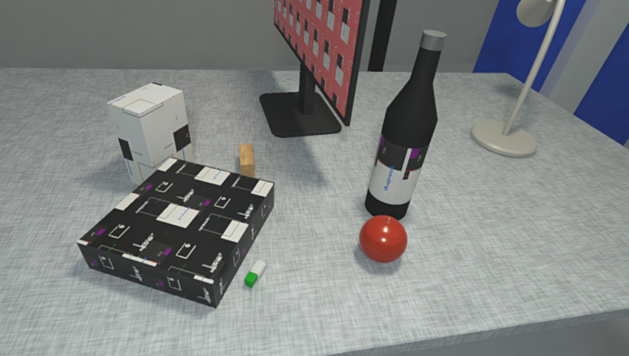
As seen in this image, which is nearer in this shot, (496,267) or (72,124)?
(496,267)

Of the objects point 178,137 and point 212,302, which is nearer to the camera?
point 212,302

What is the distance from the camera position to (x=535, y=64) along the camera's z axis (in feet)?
2.430

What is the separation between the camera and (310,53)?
2.319ft

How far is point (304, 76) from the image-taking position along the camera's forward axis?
2.638 ft

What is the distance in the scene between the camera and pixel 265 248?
0.527m

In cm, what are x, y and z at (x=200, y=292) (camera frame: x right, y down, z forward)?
(-14.1, 14.2, 42.8)

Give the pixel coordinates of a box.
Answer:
(150,128)

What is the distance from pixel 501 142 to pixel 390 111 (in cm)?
45.4

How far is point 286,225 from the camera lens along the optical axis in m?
0.567

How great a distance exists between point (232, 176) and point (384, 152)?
0.816 feet

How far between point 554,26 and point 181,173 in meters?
0.783

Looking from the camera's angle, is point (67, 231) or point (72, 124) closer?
point (67, 231)

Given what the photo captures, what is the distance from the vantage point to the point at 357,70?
1.688ft

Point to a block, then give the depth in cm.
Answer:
[246,159], 64.3 cm

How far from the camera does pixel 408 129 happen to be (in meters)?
0.485

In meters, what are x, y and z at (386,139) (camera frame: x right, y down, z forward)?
(0.107, -0.058, 0.517)

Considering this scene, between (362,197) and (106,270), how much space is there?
0.417 m

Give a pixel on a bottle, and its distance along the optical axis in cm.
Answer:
(406, 134), 49.1 cm

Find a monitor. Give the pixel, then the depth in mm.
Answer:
(325, 60), 622 mm

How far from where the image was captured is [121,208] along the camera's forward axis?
1.613ft
